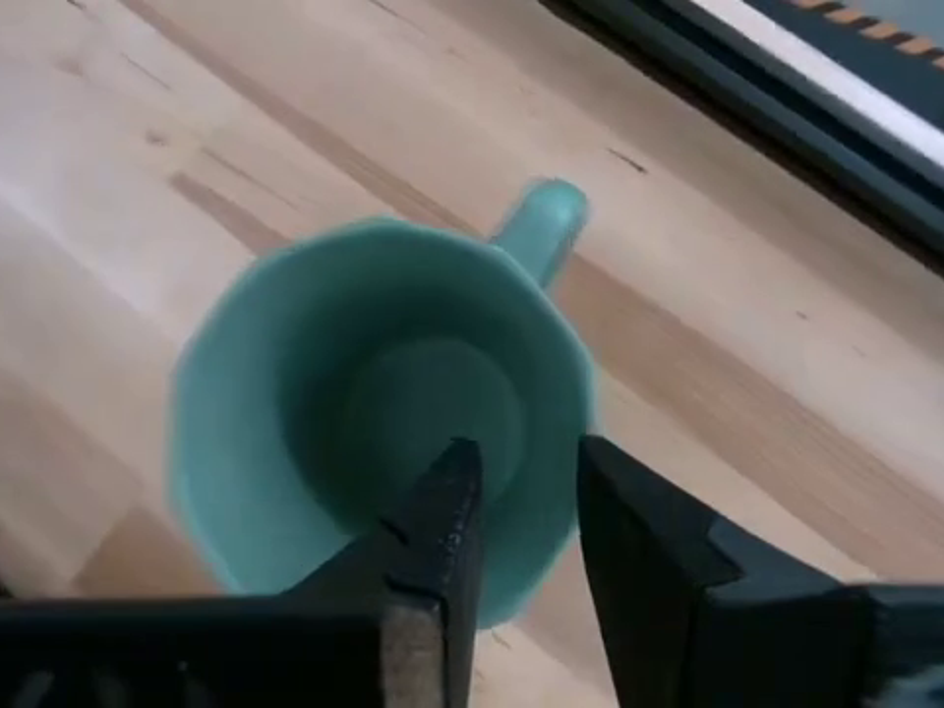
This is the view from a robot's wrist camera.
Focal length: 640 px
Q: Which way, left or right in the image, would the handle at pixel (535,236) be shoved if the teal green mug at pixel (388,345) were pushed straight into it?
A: right
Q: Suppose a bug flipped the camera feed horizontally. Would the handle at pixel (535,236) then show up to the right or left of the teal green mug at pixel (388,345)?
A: left
